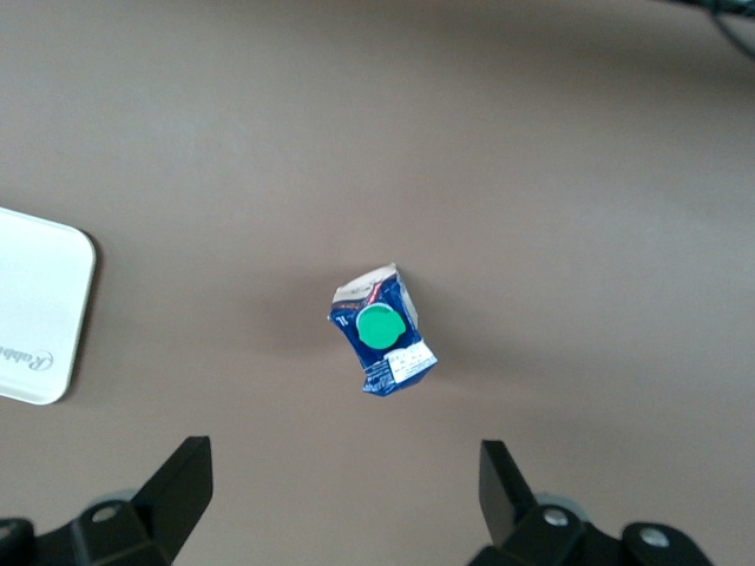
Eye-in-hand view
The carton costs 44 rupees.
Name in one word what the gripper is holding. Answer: Nothing
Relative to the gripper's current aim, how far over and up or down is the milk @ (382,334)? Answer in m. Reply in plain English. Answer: To face the milk @ (382,334) head-on, the hand should translate 0.014m right and 0.001m up.
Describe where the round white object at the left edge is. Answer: It's rectangular with rounded corners, not round.
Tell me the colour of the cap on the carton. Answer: Green
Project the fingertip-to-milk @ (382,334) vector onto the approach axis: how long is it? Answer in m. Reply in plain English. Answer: Along the tool axis, the milk @ (382,334) sits beyond the tool tip by 0.183m.
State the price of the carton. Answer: 44 rupees
